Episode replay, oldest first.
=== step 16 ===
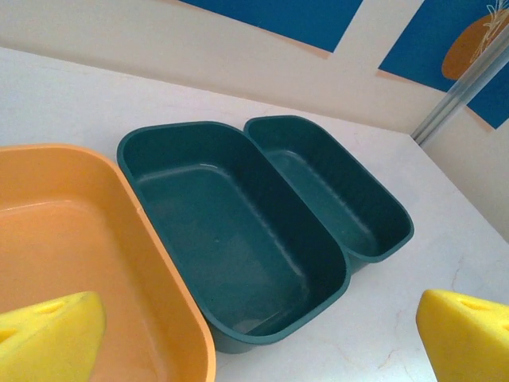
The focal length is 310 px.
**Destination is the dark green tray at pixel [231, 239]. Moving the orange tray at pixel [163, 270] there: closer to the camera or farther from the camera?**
farther

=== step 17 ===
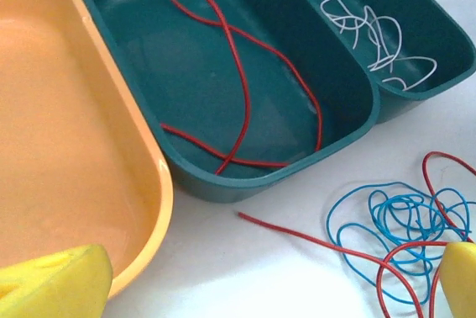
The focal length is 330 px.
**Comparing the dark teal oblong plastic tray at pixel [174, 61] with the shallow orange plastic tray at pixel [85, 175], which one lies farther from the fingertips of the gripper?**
dark teal oblong plastic tray

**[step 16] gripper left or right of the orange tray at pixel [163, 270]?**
right

